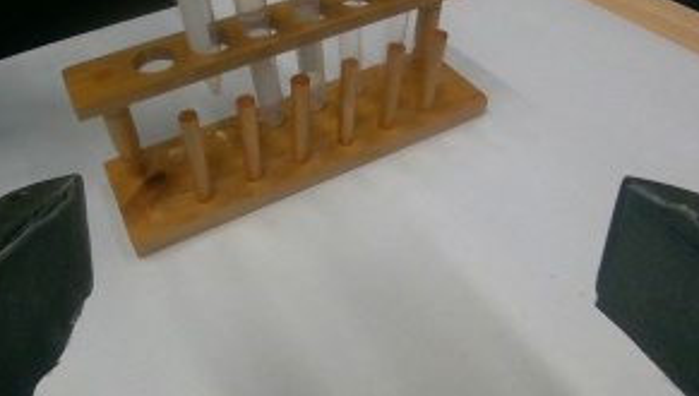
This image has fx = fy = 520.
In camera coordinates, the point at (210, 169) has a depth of 30.0 cm.
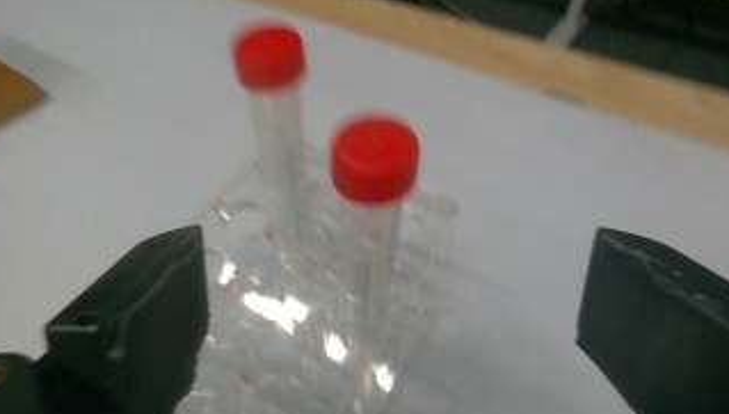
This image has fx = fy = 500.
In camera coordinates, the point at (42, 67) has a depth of 36.3 cm.
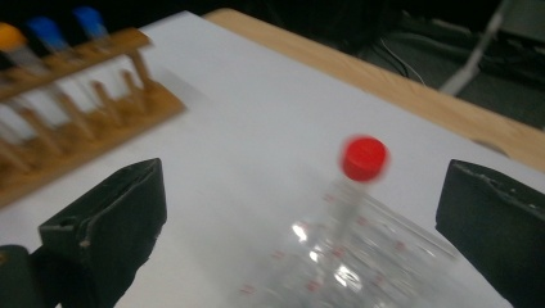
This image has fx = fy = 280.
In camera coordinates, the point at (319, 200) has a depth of 25.8 cm.
